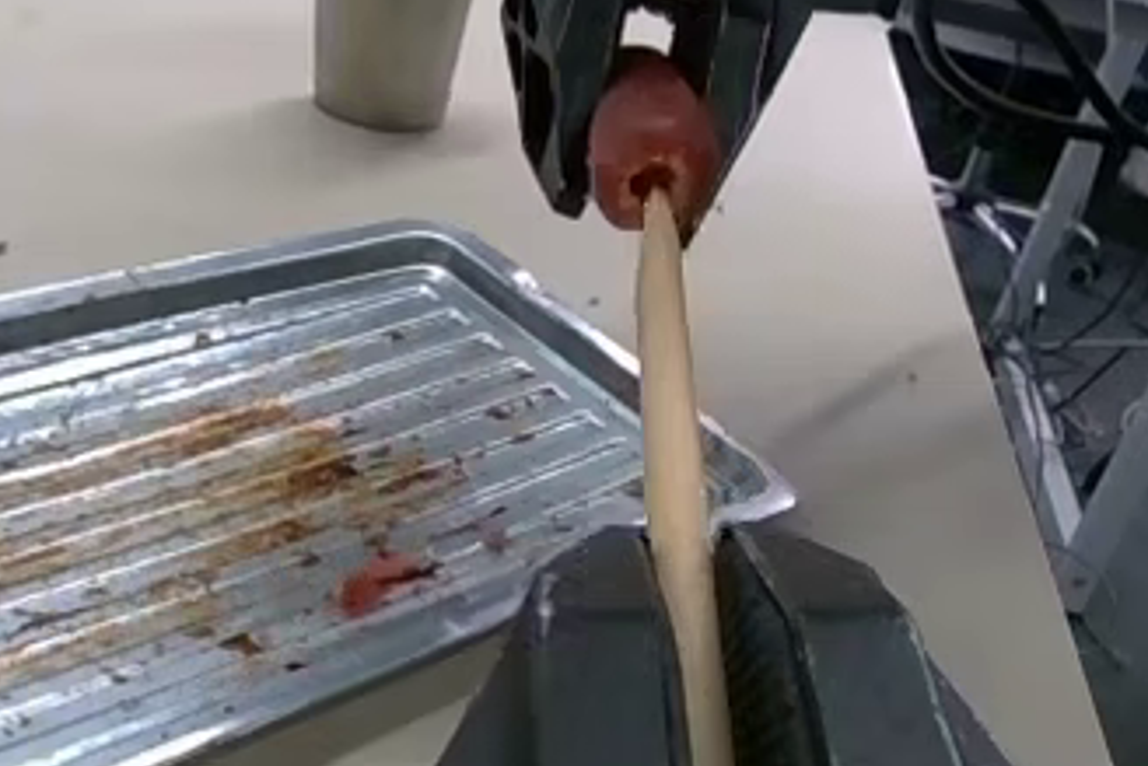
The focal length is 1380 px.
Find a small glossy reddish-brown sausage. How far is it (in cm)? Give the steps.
Location: (652, 141)
Endpoints: (593, 134), (718, 149)
Apparent size = √((718 - 593)² + (149 - 134)²) = 126 px
True size ≈ 1.5 cm
Depth = focal length · true size / apparent size = 1380 · 1.5 / 126 = 16.4 cm
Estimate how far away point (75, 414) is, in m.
0.298
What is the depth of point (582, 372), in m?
0.357
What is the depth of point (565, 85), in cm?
17.9
